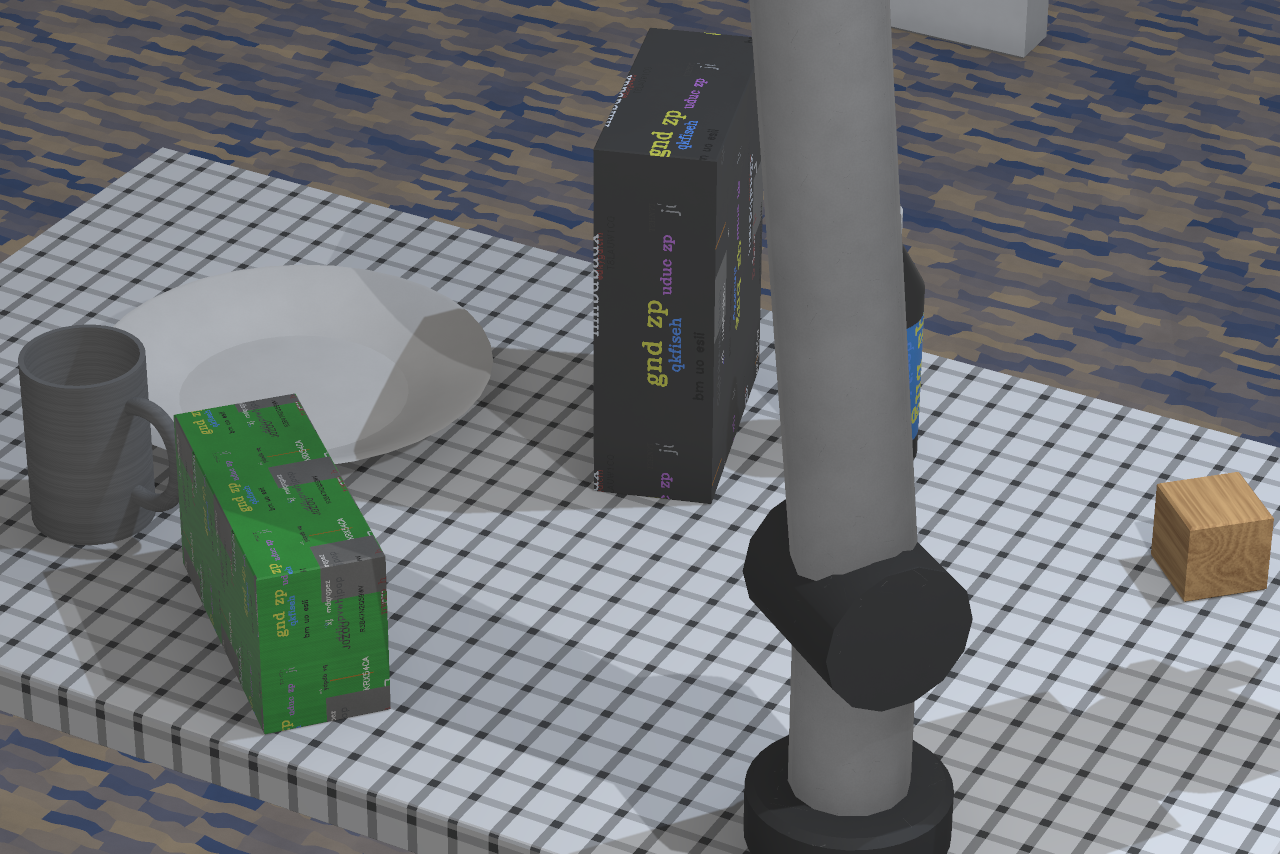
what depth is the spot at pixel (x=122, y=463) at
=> 2.15 m.
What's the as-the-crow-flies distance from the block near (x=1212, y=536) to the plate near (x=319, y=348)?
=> 0.55 m.
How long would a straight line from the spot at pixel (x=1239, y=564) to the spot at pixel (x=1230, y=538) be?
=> 0.02 m.
